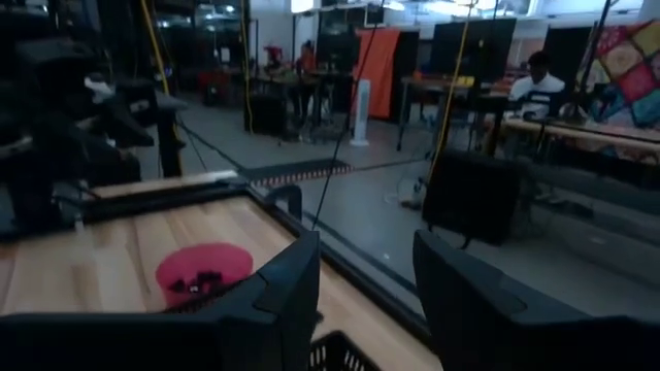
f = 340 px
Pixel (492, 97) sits 2.63 m from the camera.
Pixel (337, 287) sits 0.49 m from the camera.
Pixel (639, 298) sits 1.88 m from the camera.
